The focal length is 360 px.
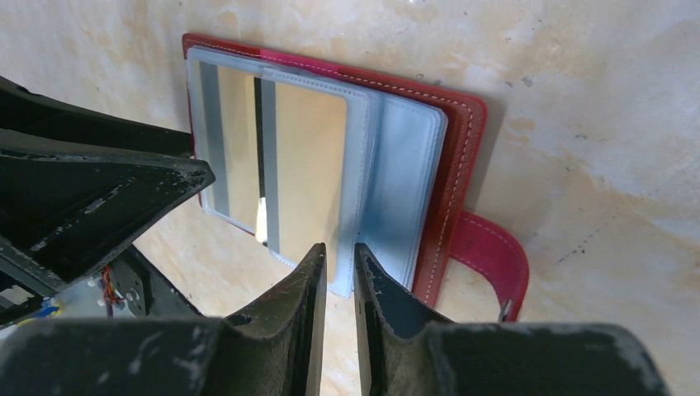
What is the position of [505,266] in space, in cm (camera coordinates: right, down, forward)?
(5.5, 2.4, 12.6)

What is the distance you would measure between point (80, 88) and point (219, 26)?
0.195 m

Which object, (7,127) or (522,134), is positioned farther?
(7,127)

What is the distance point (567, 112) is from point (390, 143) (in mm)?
55

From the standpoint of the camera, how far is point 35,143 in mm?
136

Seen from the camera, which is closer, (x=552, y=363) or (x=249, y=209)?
(x=552, y=363)

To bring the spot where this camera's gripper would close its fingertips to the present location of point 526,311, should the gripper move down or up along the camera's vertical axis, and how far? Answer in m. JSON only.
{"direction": "down", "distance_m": 0.021}

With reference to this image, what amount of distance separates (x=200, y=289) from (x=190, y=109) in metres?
0.169

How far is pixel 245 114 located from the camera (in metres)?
0.163

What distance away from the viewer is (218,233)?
244 mm

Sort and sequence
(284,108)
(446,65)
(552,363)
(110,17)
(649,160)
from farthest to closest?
1. (110,17)
2. (284,108)
3. (446,65)
4. (649,160)
5. (552,363)

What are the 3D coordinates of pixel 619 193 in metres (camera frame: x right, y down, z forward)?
(0.078, -0.002, 0.102)

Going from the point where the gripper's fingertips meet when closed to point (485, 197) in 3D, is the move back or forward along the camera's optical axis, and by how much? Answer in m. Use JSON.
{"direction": "back", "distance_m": 0.023}

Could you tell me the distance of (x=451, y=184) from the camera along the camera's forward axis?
0.415 ft

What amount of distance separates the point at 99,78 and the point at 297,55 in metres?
0.199

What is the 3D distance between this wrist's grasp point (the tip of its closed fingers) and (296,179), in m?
0.036

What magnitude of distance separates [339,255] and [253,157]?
63 millimetres

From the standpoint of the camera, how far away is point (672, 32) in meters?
0.084

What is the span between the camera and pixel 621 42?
9.0cm

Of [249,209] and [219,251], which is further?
[219,251]

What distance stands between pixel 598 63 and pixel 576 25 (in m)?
0.012

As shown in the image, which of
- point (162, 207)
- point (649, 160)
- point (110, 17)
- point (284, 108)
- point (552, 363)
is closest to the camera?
point (552, 363)

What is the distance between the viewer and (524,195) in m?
0.118

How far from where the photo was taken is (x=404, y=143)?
0.124m

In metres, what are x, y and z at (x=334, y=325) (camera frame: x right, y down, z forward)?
(-0.009, 0.072, 0.206)

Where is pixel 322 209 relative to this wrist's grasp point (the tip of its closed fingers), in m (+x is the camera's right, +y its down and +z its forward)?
(-0.008, -0.017, 0.004)

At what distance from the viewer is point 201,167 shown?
0.178m
